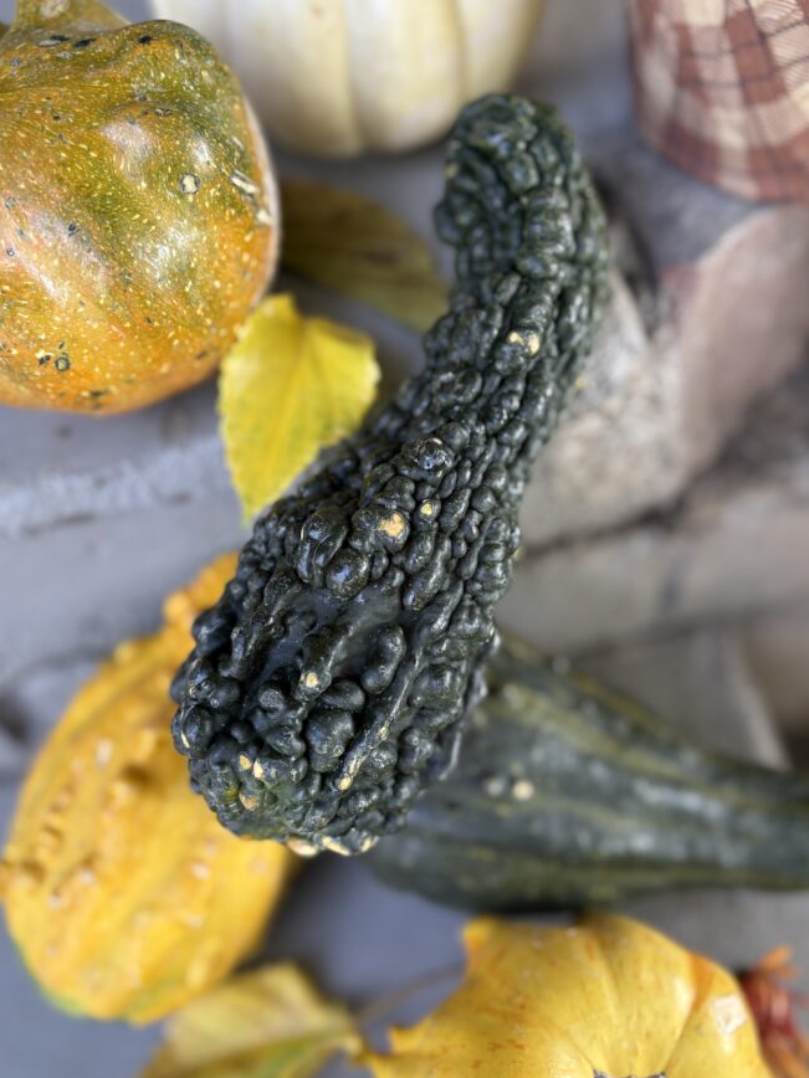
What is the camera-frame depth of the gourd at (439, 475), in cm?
33.5
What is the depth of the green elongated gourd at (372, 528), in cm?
33.5
